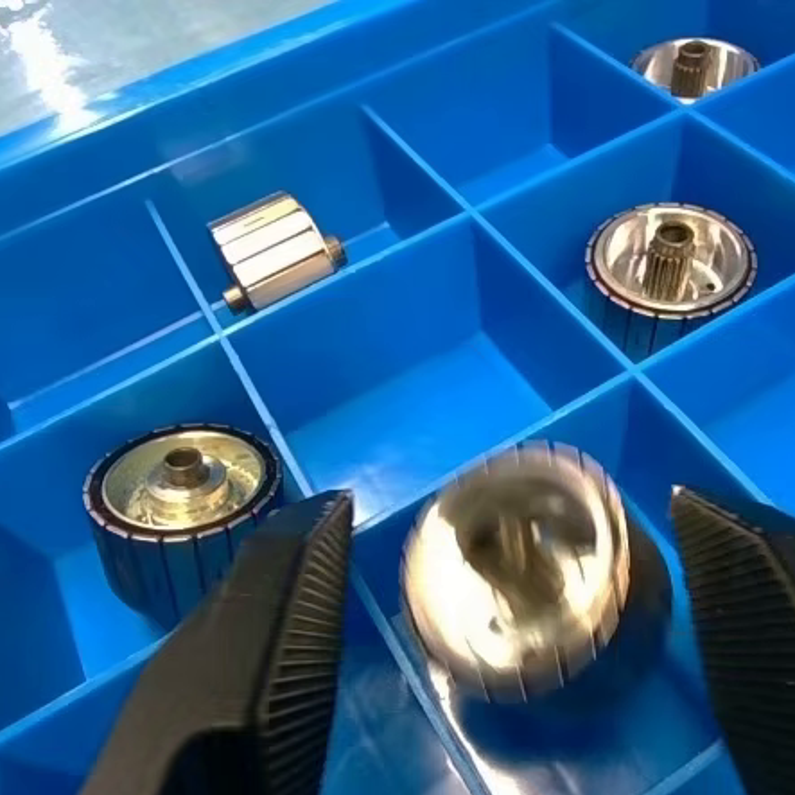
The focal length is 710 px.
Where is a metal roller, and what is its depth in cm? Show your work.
Position in the image: (173, 501)
Endpoints: (106, 574), (246, 434)
Apparent size = sqrt((246 - 106)^2 + (574 - 434)^2) = 198 px
True size: about 3.5 cm
Distance from the camera = focal length * true size / apparent size = 710 * 3.5 / 198 = 12.6 cm
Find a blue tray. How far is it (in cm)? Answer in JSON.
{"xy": [460, 135], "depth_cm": 18.8}
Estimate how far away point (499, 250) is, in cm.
14.0
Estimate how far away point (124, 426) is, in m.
0.13
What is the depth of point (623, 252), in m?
0.15
